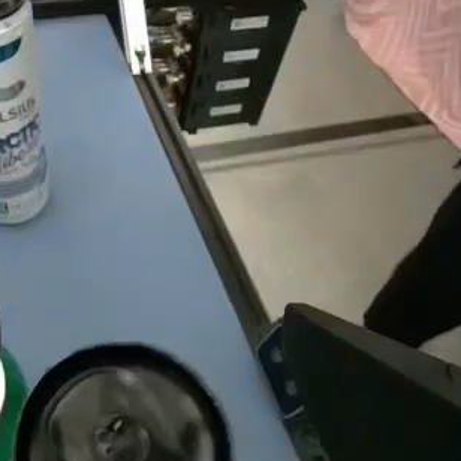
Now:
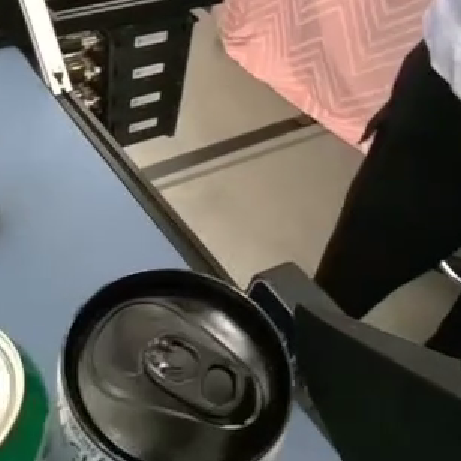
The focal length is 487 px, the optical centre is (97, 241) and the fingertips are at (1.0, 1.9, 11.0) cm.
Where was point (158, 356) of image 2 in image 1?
[108, 435]
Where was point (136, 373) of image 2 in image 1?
[84, 448]
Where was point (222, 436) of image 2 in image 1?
out of view
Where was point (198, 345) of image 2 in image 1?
[148, 428]
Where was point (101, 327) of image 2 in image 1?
[65, 390]
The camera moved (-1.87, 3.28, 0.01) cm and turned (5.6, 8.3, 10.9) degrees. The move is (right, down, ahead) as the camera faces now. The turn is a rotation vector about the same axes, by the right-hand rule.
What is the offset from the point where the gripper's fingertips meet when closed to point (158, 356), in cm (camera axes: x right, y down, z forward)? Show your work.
Match in image 1: (108, 435)
Lens distortion: small
Corrected for the turn = (108, 435) rotated by (-5.6, -8.3, -10.9) degrees = (80, 494)
Disparity in y = 494 − 356 = 138 px
Pixels from centre = 494 − 241 = 253 px
Depth = (focal length × move down − pixels from centre × move ahead) ÷ disparity = (487 × 3.28 − 253 × 0.01) ÷ 138 = (1597.36 − 2.53) ÷ 138 = 1594.83 ÷ 138 = 11.6 cm
Right of the camera = (x − centre x) × depth ÷ focal length = (158 − 97) × 11.6 ÷ 487 = 1.5 cm
Down from the camera = (y − centre y) × depth ÷ focal length = (356 − 241) × 11.6 ÷ 487 = 2.7 cm
Offset = (right, down, depth) − fingertips = (1.5, 2.7, 11.6) − (1.0, 1.9, 11.0) = (0.5, 0.8, 0.6) cm
Between the fingers? maybe
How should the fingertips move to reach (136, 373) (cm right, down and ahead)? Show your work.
Match in image 1: (84, 448)
Lens distortion: small
Corrected for the turn = (84, 448) rotated by (-5.6, -8.3, -10.9) degrees = (57, 514)
Disparity in y = 514 − 373 = 141 px
Pixels from centre = 514 − 241 = 273 px
Depth = (focal length × move down − pixels from centre × move ahead) ÷ disparity = (487 × 3.28 − 273 × 0.01) ÷ 141 = (1597.36 − 2.73) ÷ 141 = 1594.63 ÷ 141 = 11.3 cm
Right of the camera = (x − centre x) × depth ÷ focal length = (136 − 97) × 11.3 ÷ 487 = 0.9 cm
Down from the camera = (y − centre y) × depth ÷ focal length = (373 − 241) × 11.3 ÷ 487 = 3.1 cm
Offset = (right, down, depth) − fingertips = (0.9, 3.1, 11.3) − (1.0, 1.9, 11.0) = (-0.1, 1.2, 0.3) cm
Between the fingers? maybe
